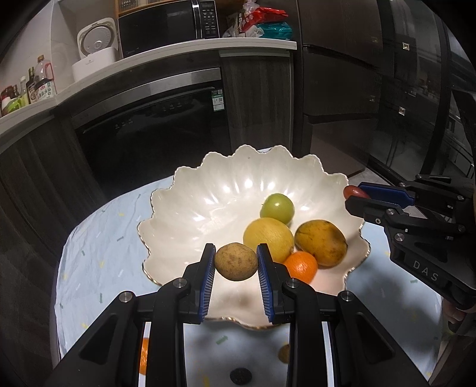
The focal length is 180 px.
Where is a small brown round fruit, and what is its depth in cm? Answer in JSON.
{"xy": [236, 261], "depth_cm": 10.2}
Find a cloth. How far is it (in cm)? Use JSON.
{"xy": [98, 238], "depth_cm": 27.2}
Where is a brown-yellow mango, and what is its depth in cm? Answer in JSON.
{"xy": [321, 242], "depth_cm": 18.4}
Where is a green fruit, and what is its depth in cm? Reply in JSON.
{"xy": [276, 208], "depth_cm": 22.8}
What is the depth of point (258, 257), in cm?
10.9
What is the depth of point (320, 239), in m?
0.186
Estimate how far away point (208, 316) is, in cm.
12.7
